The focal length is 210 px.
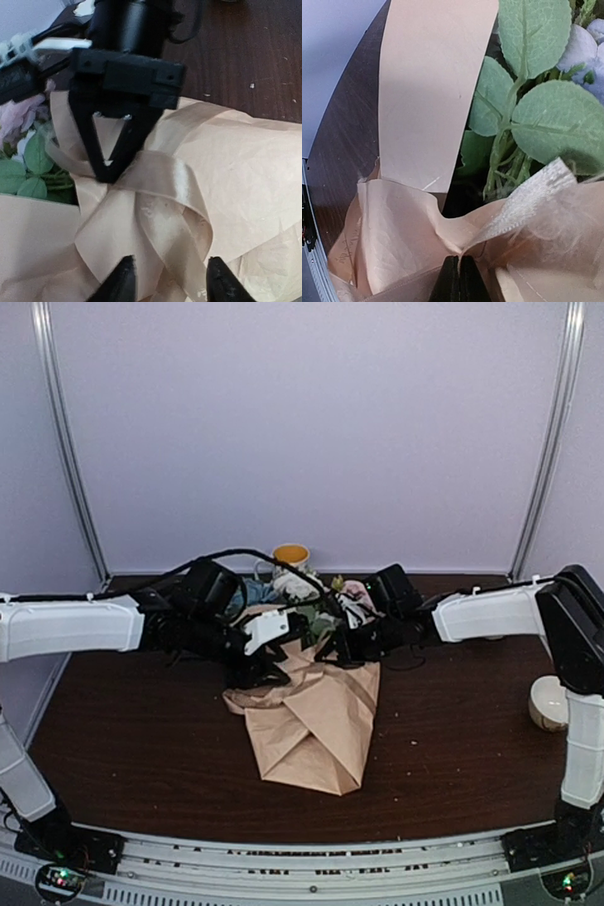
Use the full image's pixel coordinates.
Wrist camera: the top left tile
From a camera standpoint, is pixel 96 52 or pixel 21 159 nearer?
pixel 96 52

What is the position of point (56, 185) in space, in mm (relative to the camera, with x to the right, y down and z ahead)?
(-90, 32, 186)

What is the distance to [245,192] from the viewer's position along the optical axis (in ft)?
0.414

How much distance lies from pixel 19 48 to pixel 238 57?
300mm

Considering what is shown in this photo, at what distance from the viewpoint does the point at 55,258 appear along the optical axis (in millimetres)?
163

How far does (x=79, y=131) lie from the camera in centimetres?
14.2

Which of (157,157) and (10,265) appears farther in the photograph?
(10,265)

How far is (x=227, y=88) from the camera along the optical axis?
0.893 ft

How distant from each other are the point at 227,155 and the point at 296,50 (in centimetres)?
29.8

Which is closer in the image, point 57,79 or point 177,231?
point 177,231

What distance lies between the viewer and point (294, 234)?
130 millimetres

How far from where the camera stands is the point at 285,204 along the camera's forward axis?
119 mm

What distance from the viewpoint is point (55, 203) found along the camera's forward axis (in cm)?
17.5

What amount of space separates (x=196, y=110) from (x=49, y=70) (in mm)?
123

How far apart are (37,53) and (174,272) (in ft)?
0.545

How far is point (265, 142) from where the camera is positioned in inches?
5.24

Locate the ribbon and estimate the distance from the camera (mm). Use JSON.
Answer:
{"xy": [158, 182], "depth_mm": 120}

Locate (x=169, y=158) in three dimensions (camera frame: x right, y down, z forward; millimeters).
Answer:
(11, 4, 126)
